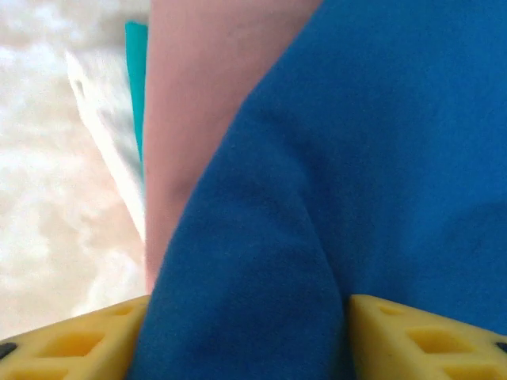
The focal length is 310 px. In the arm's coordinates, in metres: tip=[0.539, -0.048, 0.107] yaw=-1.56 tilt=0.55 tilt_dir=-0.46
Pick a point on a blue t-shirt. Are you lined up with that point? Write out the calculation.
Blue t-shirt: at (380, 158)
Where the gripper would land: (255, 311)
Offset right in the picture ≈ 0.038 m
Offset up in the picture ≈ 0.046 m
Picture right, in the arm's axes = (cos(yaw), sin(yaw)) = (cos(-1.56), sin(-1.56)) = (0.011, -1.000)
Picture up, in the arm's axes = (-sin(yaw), cos(yaw)) = (1.000, 0.011)
Move = offset right * picture right + offset up * picture up = 0.038 * (0.011, -1.000) + 0.046 * (1.000, 0.011) = (0.046, -0.037) m
Target = tip + move = (0.539, -0.048) + (0.046, -0.037) = (0.585, -0.085) m
Length of the move = sqrt(0.046^2 + (-0.037)^2) = 0.059 m
Lined up (within 0.02 m)? 0.059 >= 0.02, so no
